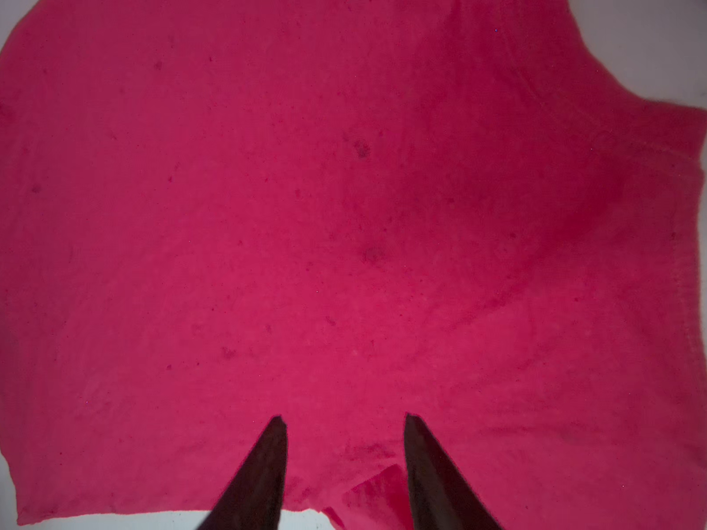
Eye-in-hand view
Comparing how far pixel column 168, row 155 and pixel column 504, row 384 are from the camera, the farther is pixel column 168, row 155.
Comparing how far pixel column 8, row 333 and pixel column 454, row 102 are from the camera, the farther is pixel column 8, row 333.
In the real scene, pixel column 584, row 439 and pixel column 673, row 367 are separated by 0.053 metres, point to point.
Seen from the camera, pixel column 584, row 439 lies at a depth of 0.161 metres.
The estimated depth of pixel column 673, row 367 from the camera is 0.148 metres.
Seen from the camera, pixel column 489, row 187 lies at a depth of 0.166 metres.
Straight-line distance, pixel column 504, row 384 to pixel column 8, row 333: 0.516 metres.
